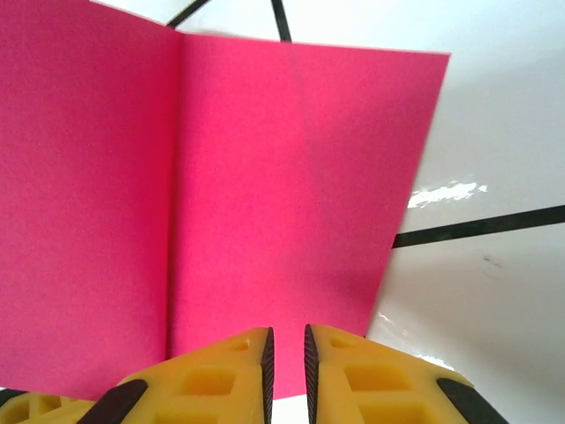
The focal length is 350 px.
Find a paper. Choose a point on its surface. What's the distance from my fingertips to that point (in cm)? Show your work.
Where the fingertips would meet: at (289, 344), depth: about 9.3 cm
Paper: at (303, 137), depth: about 11.2 cm
Forward = object depth - fingertip depth = 11.2 - 9.3 = 1.9 cm
Right of the fingertips: about 0.5 cm
Down from the fingertips: about -6.0 cm
Total distance = sqrt(forward^2 + right^2 + down^2) = sqrt(1.9^2 + 0.5^2 + (-6.0)^2) = 6.3 cm
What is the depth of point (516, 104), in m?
0.08
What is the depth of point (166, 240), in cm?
14.2
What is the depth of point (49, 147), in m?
0.11
